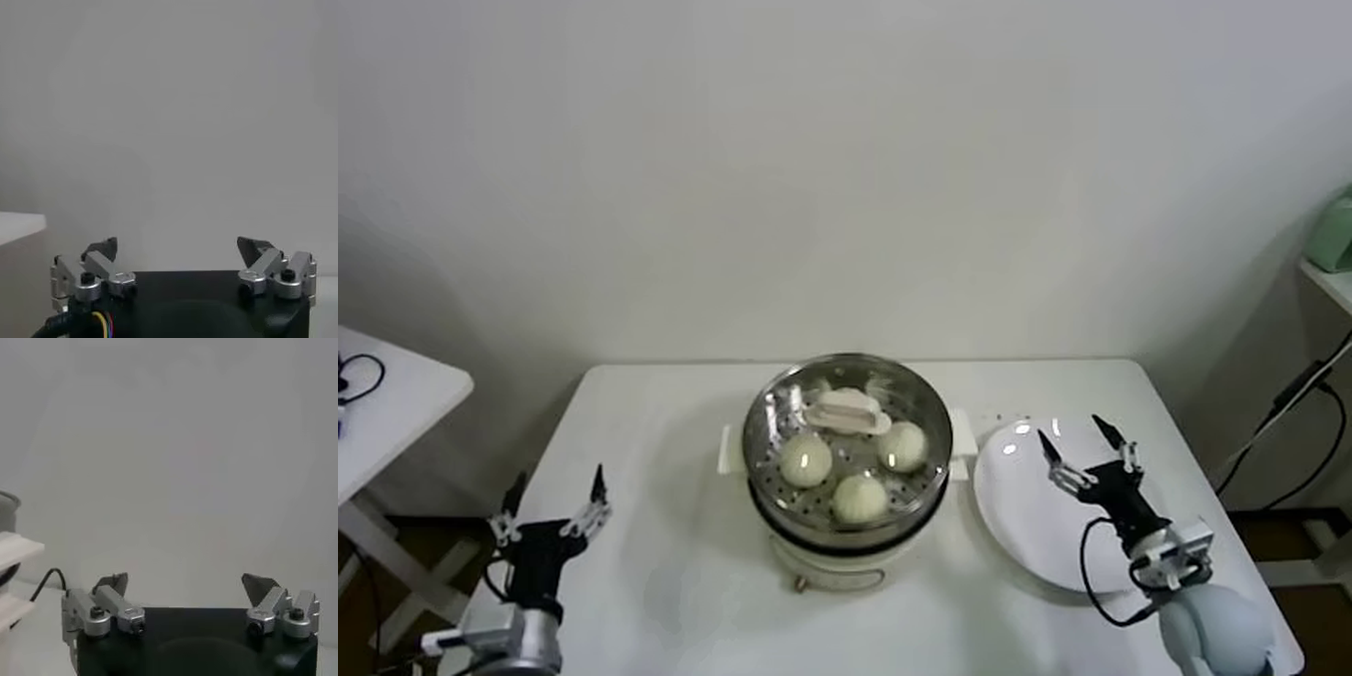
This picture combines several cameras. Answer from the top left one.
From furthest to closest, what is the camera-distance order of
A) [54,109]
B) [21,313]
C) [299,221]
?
[21,313]
[54,109]
[299,221]

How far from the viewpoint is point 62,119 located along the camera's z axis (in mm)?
661

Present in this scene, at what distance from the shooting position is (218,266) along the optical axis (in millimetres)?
648

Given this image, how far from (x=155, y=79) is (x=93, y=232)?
14.47 inches

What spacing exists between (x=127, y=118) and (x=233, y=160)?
0.237m

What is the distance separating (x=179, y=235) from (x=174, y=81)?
12.73 inches

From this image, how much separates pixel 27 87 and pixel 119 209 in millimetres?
339

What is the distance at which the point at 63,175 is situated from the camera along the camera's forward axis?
681 millimetres

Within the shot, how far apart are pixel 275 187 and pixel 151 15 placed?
421 mm

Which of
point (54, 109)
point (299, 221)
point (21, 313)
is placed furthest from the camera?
point (21, 313)

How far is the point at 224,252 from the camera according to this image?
64.1 centimetres

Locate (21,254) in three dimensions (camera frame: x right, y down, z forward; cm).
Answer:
(-36.5, 21.2, 73.3)

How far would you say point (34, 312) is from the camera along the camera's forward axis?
0.751m

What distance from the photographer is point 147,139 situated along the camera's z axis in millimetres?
635

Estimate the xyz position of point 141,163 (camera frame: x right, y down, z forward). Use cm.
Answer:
(-5.8, -1.1, 64.5)

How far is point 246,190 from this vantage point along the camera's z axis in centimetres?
61.5

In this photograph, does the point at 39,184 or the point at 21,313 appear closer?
the point at 39,184

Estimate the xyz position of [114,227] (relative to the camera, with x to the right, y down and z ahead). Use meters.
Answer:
(-0.124, 0.132, 0.678)

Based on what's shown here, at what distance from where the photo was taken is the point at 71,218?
0.694 meters

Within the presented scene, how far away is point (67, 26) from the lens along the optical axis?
630 mm

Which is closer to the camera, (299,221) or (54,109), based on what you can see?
(299,221)

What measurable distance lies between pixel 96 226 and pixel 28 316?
1.051 ft

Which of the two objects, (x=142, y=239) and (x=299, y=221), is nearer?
(x=299, y=221)
